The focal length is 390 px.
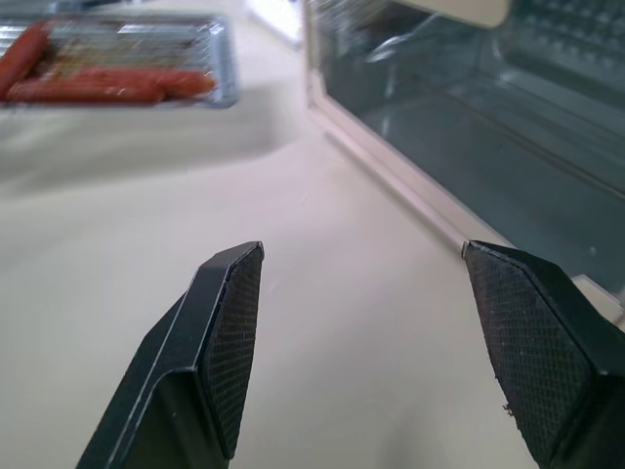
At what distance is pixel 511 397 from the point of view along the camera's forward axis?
7.6cm

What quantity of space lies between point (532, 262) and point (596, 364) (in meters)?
0.025

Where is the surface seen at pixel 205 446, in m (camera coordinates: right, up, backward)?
(-0.017, -0.036, -0.064)

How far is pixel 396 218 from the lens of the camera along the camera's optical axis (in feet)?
0.877

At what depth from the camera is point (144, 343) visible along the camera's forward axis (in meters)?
0.064

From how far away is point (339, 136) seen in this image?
1.092 feet

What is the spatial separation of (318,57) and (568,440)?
0.294 meters

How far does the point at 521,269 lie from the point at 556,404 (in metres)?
0.024

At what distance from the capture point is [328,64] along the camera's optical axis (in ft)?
0.997

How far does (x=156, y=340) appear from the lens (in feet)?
0.208

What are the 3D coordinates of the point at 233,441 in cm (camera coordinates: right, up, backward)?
(-1.4, -3.8, -7.0)

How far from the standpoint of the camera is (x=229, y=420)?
0.067m

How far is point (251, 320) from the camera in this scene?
85 millimetres

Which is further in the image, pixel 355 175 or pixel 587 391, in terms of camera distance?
pixel 355 175

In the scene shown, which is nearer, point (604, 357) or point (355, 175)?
point (604, 357)

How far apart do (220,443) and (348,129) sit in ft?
0.949

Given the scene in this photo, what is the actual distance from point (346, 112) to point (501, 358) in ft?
0.888

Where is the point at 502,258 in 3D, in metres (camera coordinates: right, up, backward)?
(0.041, -0.005, -0.080)

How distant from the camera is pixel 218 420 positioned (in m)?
0.063
